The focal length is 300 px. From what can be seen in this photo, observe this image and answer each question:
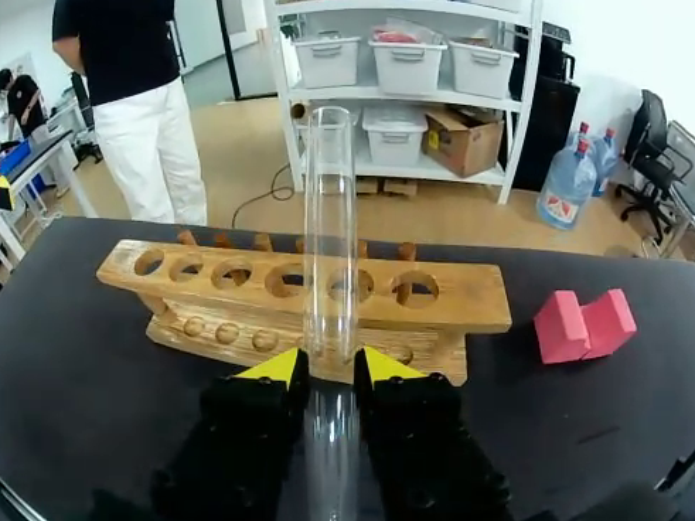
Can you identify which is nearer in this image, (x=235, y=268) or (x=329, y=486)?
(x=329, y=486)

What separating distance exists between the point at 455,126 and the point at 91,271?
1.342 metres

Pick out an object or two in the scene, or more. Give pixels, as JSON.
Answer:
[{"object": "rack", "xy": [300, 299]}, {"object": "pink block", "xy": [592, 322]}, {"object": "clear glass test tube", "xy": [326, 225]}]

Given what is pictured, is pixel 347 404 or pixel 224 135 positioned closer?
pixel 347 404

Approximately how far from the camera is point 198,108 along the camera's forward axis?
2.963 m

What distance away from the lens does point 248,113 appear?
8.485 ft

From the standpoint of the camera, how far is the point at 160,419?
6.41 inches

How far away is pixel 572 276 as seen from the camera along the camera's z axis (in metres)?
0.231

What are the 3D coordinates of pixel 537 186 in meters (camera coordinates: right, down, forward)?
(1.136, -0.425, 1.487)

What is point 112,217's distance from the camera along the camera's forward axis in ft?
5.424

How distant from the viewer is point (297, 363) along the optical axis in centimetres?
9.4

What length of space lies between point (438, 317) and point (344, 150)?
3.06 inches

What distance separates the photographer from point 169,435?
15.6 cm

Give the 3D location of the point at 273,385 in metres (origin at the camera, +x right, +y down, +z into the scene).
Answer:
(-0.021, 0.037, 0.080)

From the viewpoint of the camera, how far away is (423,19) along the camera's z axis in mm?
1171

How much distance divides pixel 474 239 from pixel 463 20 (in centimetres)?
120.7

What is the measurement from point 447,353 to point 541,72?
5.509ft

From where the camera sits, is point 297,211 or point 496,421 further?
point 297,211
